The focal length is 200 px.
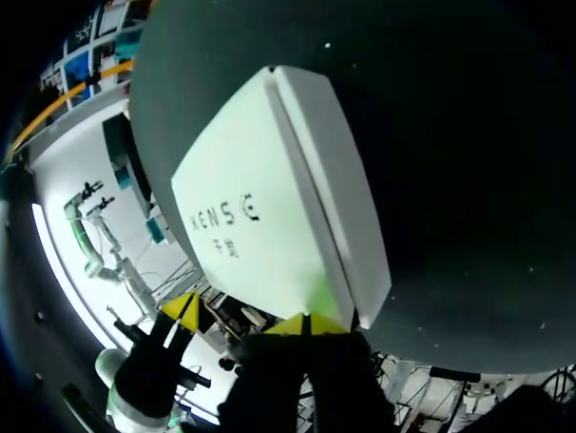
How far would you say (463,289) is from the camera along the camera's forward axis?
0.265ft

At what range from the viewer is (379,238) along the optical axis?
10.6 centimetres

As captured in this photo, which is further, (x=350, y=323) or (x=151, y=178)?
(x=151, y=178)

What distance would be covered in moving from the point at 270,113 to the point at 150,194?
1.327 meters

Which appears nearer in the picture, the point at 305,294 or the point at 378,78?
the point at 378,78

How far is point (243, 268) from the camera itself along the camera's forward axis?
0.447 ft

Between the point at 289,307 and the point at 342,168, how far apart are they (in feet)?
0.281

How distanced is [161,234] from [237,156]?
2874 millimetres

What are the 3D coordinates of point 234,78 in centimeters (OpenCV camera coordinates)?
(-4.4, -10.9, 12.6)

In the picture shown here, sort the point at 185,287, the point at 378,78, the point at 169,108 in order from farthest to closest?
1. the point at 185,287
2. the point at 169,108
3. the point at 378,78

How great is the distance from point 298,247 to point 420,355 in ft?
0.588

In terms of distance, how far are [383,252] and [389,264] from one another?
0.047 ft

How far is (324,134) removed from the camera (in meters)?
0.077

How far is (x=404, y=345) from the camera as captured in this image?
0.139 meters

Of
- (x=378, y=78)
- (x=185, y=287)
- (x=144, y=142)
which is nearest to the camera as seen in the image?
(x=378, y=78)

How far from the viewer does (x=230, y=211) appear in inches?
4.67

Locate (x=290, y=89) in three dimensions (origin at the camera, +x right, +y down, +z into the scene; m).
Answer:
(0.000, -0.049, 0.066)

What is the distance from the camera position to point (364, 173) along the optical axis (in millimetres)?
97

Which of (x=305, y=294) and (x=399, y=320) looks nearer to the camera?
(x=305, y=294)

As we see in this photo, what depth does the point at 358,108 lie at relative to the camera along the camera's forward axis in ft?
0.278

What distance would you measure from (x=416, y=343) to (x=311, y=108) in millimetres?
198

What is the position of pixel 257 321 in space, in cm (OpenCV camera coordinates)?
(-36.1, 114.4, 197.1)

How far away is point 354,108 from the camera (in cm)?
8.6
